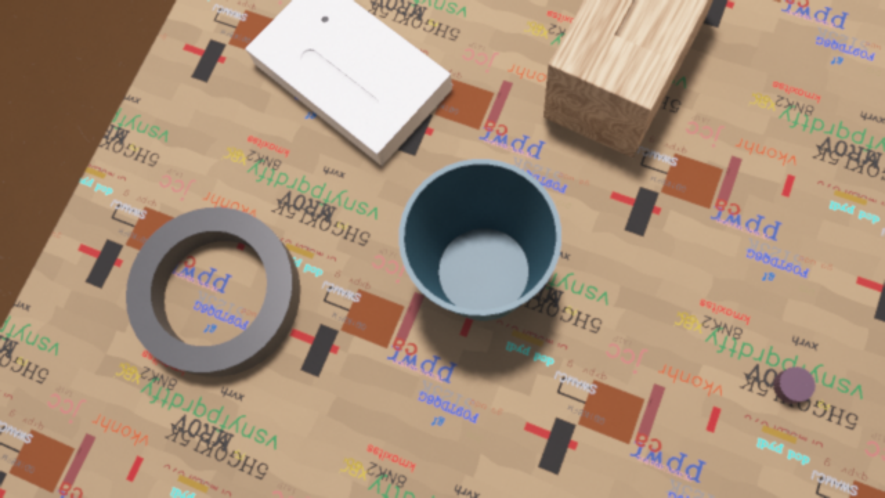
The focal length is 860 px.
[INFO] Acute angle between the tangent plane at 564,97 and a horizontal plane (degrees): 90
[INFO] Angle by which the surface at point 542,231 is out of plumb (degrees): 9
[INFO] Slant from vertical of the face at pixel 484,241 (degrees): 90
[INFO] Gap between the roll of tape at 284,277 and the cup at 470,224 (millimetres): 85
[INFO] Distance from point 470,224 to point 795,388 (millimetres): 222
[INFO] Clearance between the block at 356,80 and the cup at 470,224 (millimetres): 67
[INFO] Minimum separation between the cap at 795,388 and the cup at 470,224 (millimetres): 156
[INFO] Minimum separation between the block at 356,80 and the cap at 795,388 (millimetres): 284
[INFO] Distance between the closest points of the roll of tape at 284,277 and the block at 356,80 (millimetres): 83
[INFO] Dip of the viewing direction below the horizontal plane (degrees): 74
